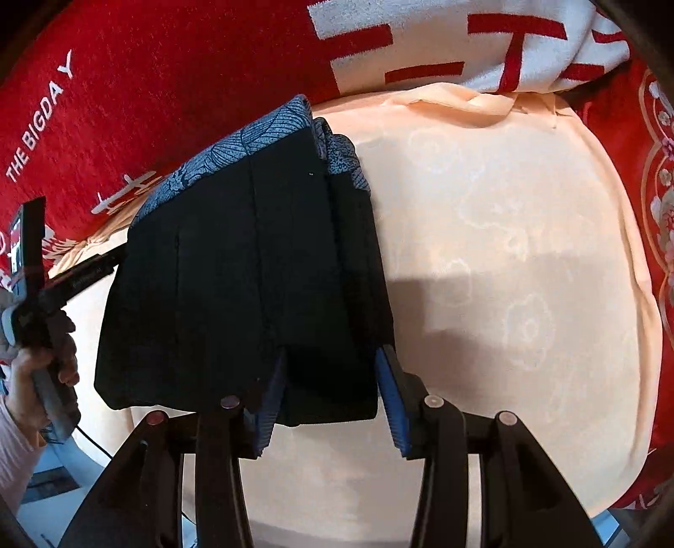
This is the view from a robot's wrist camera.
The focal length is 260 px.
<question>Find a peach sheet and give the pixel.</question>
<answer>column 506, row 253</answer>
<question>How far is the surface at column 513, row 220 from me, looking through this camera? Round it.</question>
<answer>15 cm</answer>
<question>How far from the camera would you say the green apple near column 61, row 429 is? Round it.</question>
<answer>not in view</answer>
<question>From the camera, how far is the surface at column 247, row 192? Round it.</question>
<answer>16 cm</answer>
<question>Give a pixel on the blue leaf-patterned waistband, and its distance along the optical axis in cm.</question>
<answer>column 253, row 139, 16 cm</answer>
